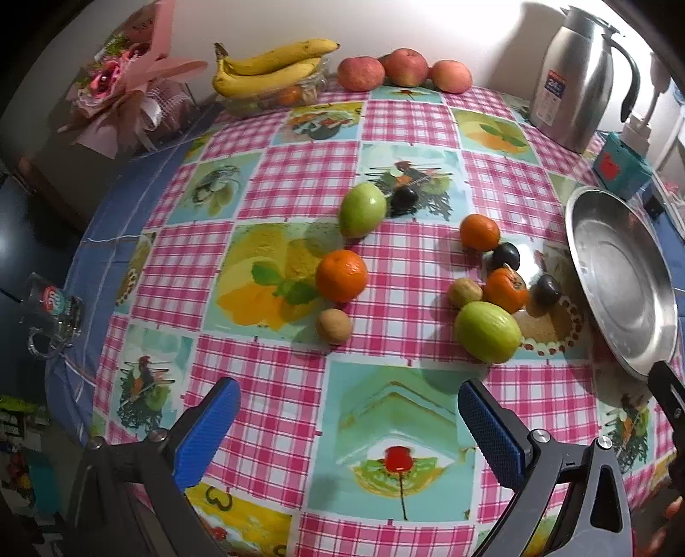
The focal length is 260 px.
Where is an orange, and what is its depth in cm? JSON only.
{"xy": [341, 271], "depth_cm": 18.4}
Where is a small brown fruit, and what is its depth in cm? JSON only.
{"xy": [334, 325], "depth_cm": 18.2}
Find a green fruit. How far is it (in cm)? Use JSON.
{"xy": [491, 335], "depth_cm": 15.4}
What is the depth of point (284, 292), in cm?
22.0
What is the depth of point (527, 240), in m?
0.211
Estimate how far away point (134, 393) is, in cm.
19.7
